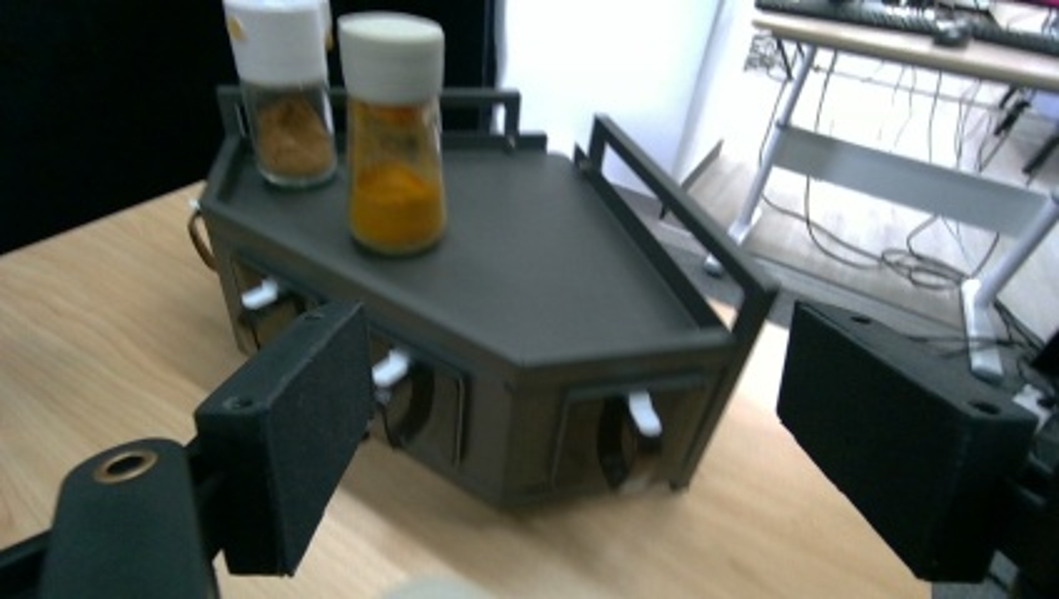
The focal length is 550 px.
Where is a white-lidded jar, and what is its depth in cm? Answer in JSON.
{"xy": [278, 28], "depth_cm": 35.0}
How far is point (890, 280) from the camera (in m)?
1.898
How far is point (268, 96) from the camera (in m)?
0.376
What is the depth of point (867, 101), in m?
3.010
